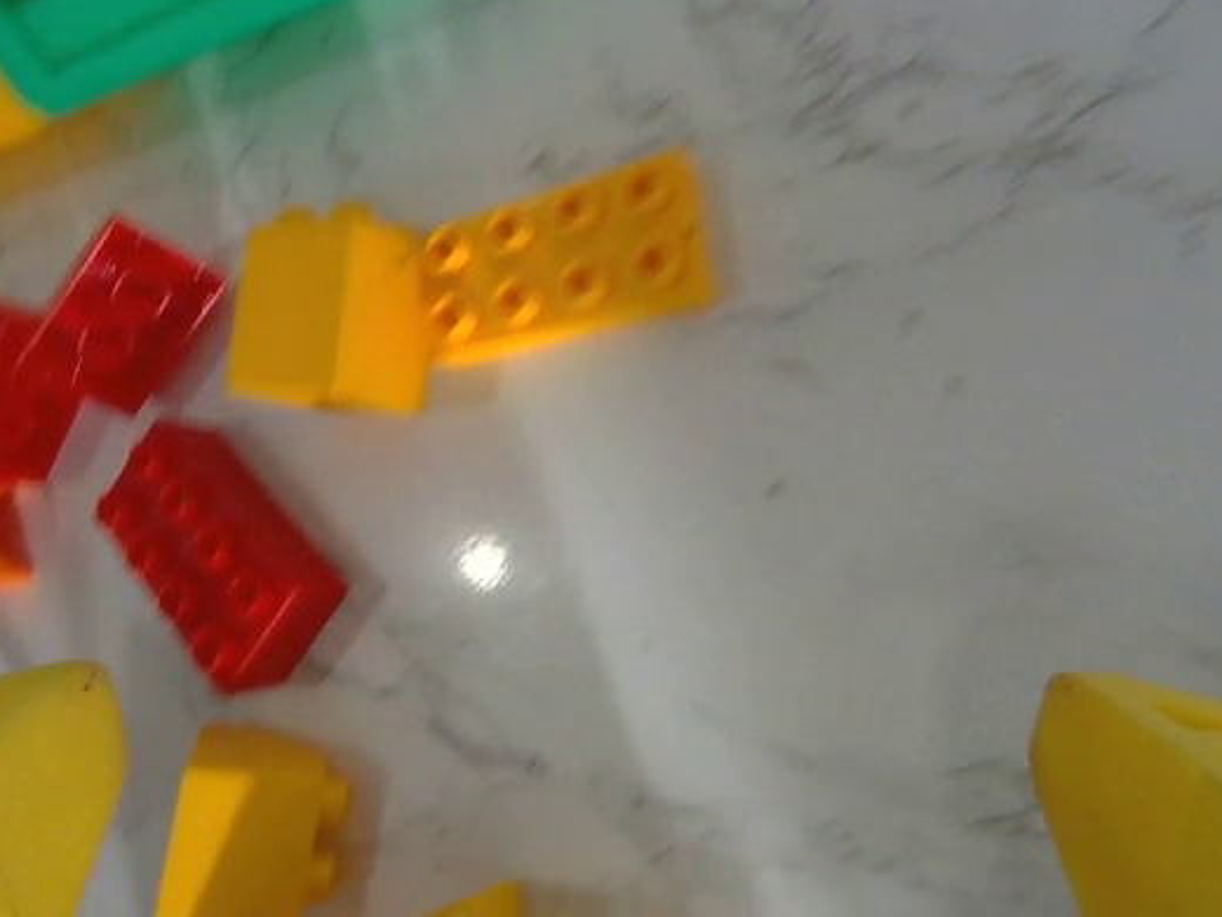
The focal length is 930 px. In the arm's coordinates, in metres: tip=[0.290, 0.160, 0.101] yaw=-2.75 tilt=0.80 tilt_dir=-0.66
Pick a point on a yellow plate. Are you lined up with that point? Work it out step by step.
Yellow plate: pixel (569, 262)
Going straight down, the gripper lands at: (797, 660)
Gap right in the picture ≈ -0.040 m
Gap up in the picture ≈ 0.078 m
Picture right, in the arm's axes = (cos(yaw), sin(yaw)) = (cos(-2.75), sin(-2.75)) = (-0.924, -0.382)
Picture up, in the arm's axes = (-sin(yaw), cos(yaw)) = (0.382, -0.924)
Move = gap right × picture right + gap up × picture up = -0.040 × (-0.924, -0.382) + 0.078 × (0.382, -0.924) = (0.067, -0.057) m
Target = tip + move = (0.290, 0.160) + (0.067, -0.057) = (0.357, 0.103) m
Distance to move = √(0.067² + (-0.057)²) = 0.088 m
Lined up (within 0.02 m)? 0.088 ≥ 0.02, so no
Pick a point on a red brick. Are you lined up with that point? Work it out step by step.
Red brick: pixel (224, 553)
Going straight down, the gripper lands at: (797, 660)
Gap right in the picture ≈ -0.121 m
Gap up in the picture ≈ 0.020 m
Picture right, in the arm's axes = (cos(yaw), sin(yaw)) = (cos(-2.75), sin(-2.75)) = (-0.924, -0.382)
Picture up, in the arm's axes = (-sin(yaw), cos(yaw)) = (0.382, -0.924)
Move = gap right × picture right + gap up × picture up = -0.121 × (-0.924, -0.382) + 0.020 × (0.382, -0.924) = (0.119, 0.028) m
Target = tip + move = (0.290, 0.160) + (0.119, 0.028) = (0.409, 0.188) m
Distance to move = √(0.119² + 0.028²) = 0.122 m
Lined up (within 0.02 m)? 0.122 ≥ 0.02, so no
